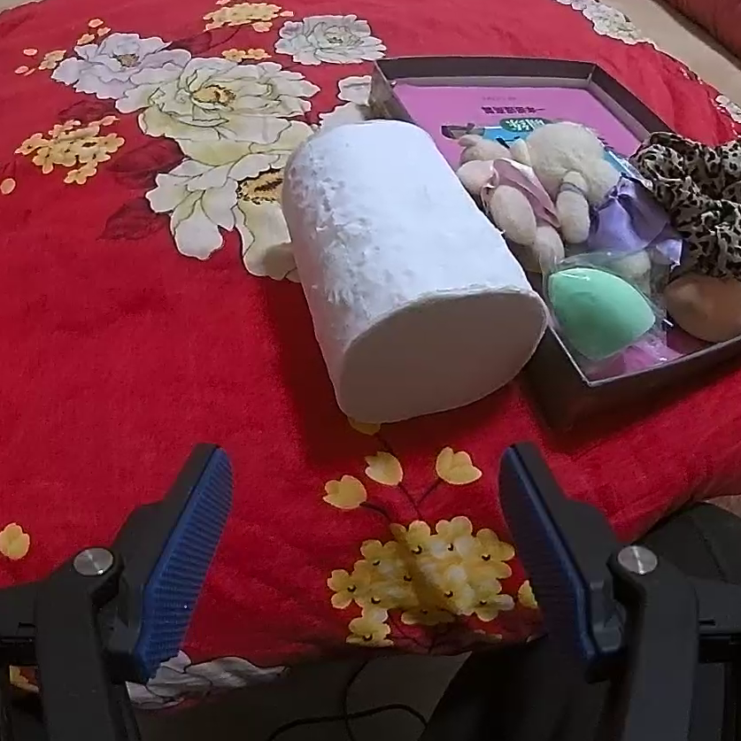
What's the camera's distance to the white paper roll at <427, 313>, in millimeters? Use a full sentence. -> From the viewpoint of this photo, the white paper roll at <427, 313> is 196 mm away.
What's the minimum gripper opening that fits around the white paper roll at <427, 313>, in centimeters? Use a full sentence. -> Width-wise, the white paper roll at <427, 313> comes in at 8.5 cm.
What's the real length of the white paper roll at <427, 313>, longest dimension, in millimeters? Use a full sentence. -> Physically, the white paper roll at <427, 313> is about 145 mm in length.
